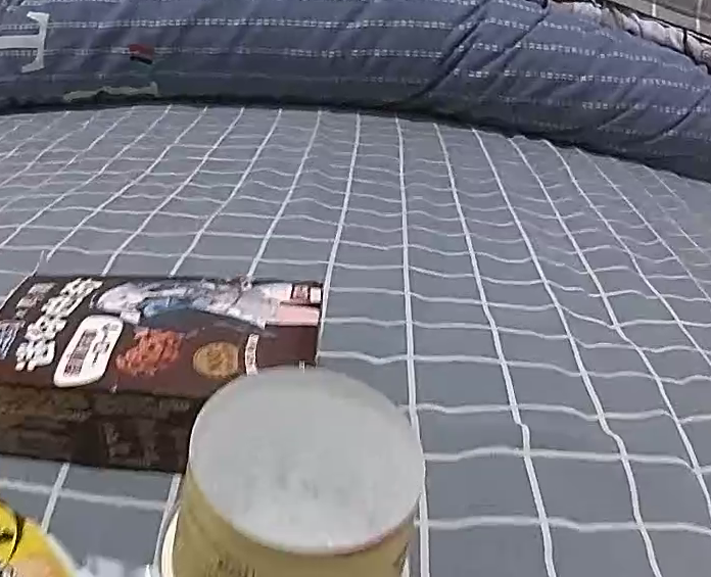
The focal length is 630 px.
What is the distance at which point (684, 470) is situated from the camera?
0.271 m

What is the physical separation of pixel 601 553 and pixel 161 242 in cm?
35.6

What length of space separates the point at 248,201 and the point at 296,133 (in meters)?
0.221

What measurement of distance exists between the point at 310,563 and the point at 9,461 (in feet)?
0.552

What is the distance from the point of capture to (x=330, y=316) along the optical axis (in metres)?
0.364

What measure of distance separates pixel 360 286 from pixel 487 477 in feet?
0.579

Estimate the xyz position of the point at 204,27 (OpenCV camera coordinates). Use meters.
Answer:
(-0.185, -0.339, 0.738)

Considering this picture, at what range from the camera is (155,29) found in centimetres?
73.8

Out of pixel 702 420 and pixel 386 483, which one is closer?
pixel 386 483

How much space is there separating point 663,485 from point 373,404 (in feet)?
0.549

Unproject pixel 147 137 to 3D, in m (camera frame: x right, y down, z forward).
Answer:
(-0.235, -0.182, 0.687)

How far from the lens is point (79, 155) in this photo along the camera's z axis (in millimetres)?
630

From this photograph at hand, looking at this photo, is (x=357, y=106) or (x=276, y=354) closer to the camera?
(x=276, y=354)

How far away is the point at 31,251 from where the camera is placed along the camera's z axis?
0.419 meters

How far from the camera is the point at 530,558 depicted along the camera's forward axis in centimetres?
21.8

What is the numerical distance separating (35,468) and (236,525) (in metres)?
0.144

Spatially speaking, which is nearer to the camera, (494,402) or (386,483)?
(386,483)

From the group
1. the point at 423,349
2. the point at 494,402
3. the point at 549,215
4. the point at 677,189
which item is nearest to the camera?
the point at 494,402

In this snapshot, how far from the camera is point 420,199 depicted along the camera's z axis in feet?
1.844

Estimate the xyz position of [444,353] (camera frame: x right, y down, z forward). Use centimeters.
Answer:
(4.8, 3.5, 33.6)

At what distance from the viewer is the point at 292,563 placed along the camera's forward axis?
142mm

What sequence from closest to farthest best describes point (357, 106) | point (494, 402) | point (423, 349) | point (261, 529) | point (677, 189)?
point (261, 529)
point (494, 402)
point (423, 349)
point (677, 189)
point (357, 106)

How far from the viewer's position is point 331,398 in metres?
0.183
